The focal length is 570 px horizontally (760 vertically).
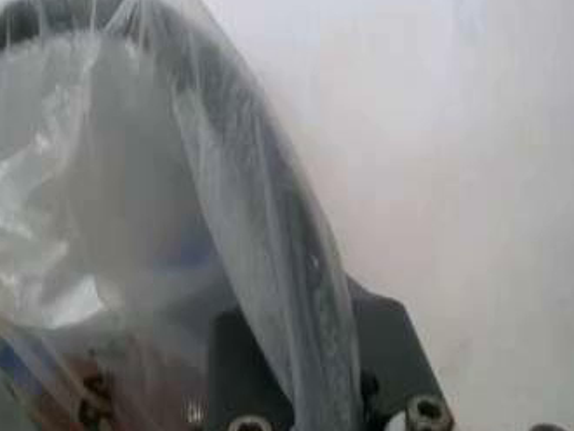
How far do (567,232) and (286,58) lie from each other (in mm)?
253

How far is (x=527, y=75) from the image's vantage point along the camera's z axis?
447mm

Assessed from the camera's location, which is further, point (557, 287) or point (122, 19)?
point (557, 287)

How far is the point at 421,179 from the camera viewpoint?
0.450m

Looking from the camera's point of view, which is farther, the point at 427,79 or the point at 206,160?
the point at 427,79

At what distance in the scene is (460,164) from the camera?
0.452 meters

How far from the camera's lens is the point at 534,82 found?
1.474ft

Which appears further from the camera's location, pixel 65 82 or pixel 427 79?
pixel 427 79

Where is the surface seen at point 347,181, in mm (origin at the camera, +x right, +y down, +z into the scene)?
(45, -18, 442)

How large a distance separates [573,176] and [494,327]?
4.21 inches

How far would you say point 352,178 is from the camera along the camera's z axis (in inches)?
17.37

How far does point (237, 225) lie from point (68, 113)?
54mm

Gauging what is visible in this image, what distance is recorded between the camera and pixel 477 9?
0.431 meters

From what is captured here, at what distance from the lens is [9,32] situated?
5.16 inches

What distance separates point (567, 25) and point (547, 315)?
17.3 centimetres

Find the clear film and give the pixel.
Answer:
[63,198]

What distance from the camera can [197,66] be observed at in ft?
0.360

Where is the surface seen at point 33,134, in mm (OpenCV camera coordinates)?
(-63, -15, 138)
